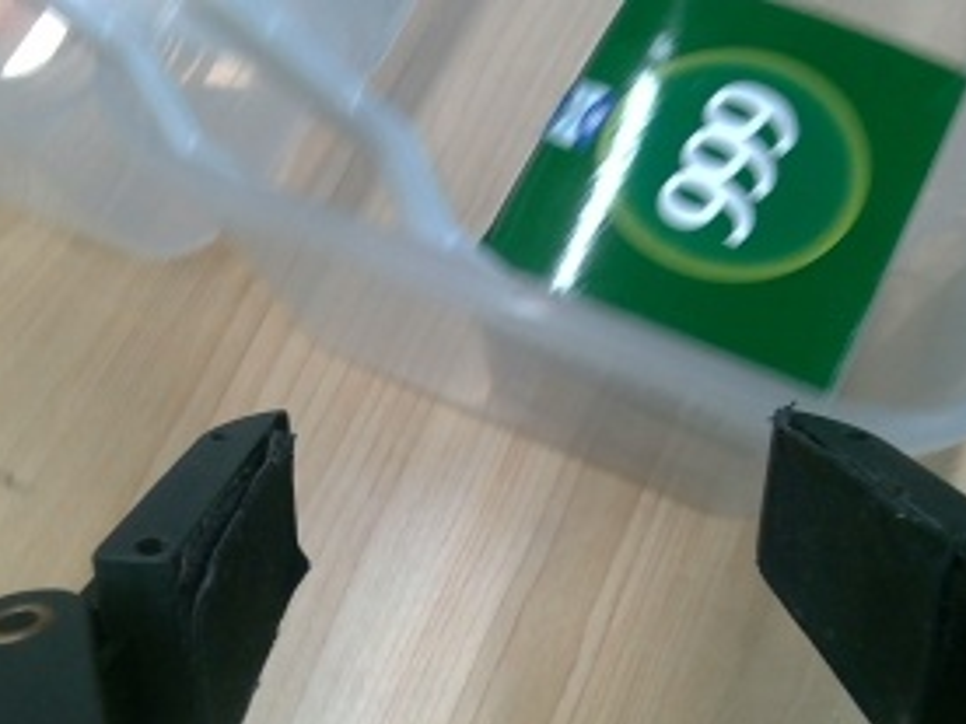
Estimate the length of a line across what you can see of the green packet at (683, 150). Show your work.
Actual size ~ 8.3 cm
Edge pixels: (567, 99), (894, 243)
Size in the image = sqrt((894 - 567)**2 + (243 - 99)**2) = 357 px
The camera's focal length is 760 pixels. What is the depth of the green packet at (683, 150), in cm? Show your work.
Distance = focal length * actual size / size in the image = 760 * 8.3 / 357 = 17.7 cm
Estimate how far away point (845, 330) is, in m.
0.17
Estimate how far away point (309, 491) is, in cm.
22.9
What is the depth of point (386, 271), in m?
0.14
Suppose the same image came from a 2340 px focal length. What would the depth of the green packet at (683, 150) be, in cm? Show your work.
Distance = focal length * actual size / size in the image = 2340 * 8.3 / 357 = 54.4 cm
